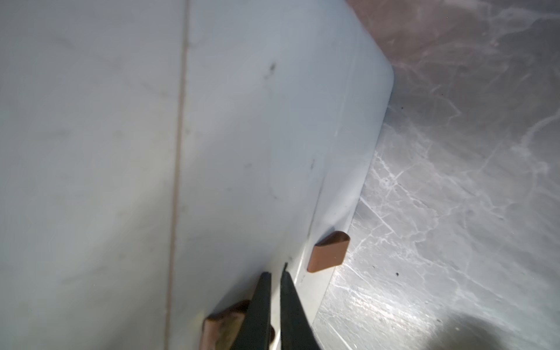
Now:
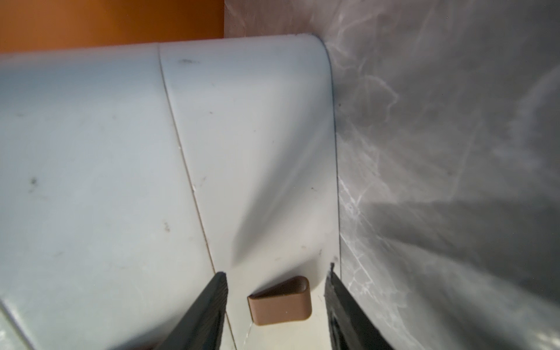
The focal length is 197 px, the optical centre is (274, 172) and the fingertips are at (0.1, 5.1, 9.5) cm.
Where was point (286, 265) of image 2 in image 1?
[335, 220]
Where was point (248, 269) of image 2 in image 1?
[323, 220]
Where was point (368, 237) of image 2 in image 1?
[400, 200]
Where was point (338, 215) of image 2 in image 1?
[363, 188]
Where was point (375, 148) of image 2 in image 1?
[429, 140]
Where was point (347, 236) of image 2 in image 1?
[374, 202]
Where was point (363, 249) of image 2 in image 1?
[391, 210]
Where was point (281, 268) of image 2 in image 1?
[332, 222]
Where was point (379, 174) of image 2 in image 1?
[427, 157]
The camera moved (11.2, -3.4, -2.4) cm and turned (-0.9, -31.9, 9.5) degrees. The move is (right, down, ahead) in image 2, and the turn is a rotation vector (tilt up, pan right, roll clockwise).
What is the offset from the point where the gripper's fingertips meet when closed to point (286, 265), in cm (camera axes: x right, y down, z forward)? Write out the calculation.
Same point in image 1: (335, 220)
Lens distortion: small
Without the rotation = (335, 220) rotated by (0.9, 31.9, -9.5) degrees = (513, 211)
Disparity in x = 513 - 286 = 227 px
Pixels from centre = 513 - 274 = 239 px
Depth = (focal length * move right - pixels from centre * move ahead) / disparity = (197 * 11.2 - 239 * (-2.4)) / 227 = (2206.4 - (-573.6)) / 227 = 2780 / 227 = 12.2 cm
Right of the camera: about 0.7 cm
Down from the camera: about 5.4 cm
From the fingertips = (right, down, depth) - fingertips = (0.7, 5.4, 12.2) - (0.1, 5.1, 9.5) = (0.6, 0.3, 2.7) cm
Would closing now pinch that exact spot? no
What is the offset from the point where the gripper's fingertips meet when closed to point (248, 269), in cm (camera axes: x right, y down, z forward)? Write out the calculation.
Same point in image 1: (323, 220)
Lens distortion: small
Without the rotation = (323, 220) rotated by (0.9, 31.9, -9.5) degrees = (488, 212)
Disparity in x = 488 - 248 = 240 px
Pixels from centre = 488 - 274 = 214 px
Depth = (focal length * move right - pixels from centre * move ahead) / disparity = (197 * 11.2 - 214 * (-2.4)) / 240 = (2206.4 - (-513.6)) / 240 = 2720 / 240 = 11.3 cm
Right of the camera: about -1.5 cm
Down from the camera: about 5.3 cm
From the fingertips = (right, down, depth) - fingertips = (-1.5, 5.3, 11.3) - (0.1, 5.1, 9.5) = (-1.6, 0.2, 1.8) cm
Would closing now pinch that exact spot? maybe
